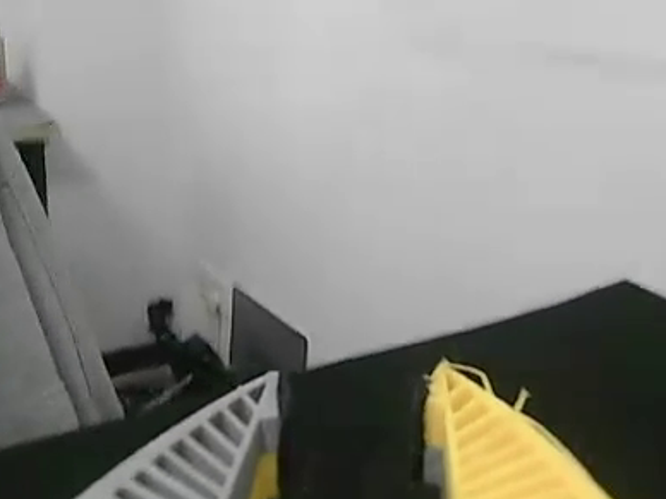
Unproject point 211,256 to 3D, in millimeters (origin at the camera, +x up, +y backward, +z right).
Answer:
(-15, -1766, -273)

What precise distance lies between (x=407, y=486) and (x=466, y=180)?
2.023 feet

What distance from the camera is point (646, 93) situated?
773 millimetres

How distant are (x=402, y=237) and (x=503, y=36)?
36.0 centimetres

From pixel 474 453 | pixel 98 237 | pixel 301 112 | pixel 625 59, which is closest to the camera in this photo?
pixel 474 453

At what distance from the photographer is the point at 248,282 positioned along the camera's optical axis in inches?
64.62

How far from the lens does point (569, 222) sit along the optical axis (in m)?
0.897

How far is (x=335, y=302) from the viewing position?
1.369 meters

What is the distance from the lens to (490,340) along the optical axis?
0.639 meters

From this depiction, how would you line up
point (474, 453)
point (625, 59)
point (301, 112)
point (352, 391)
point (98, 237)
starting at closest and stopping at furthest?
point (474, 453) → point (352, 391) → point (625, 59) → point (301, 112) → point (98, 237)

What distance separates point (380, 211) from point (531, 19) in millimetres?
415

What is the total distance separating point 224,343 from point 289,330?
337 millimetres

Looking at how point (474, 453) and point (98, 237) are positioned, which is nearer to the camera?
point (474, 453)

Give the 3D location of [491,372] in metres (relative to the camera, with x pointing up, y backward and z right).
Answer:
(-0.092, -0.594, 0.119)

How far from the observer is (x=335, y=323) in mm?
1381

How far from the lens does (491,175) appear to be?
3.239 feet

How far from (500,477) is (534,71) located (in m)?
0.855

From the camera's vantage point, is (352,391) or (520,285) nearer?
(352,391)

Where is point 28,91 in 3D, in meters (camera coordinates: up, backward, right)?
(0.354, -1.734, -0.682)

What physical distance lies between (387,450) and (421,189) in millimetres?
652

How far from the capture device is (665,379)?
593 millimetres

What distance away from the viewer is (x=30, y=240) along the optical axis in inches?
26.51

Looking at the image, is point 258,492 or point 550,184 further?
point 550,184
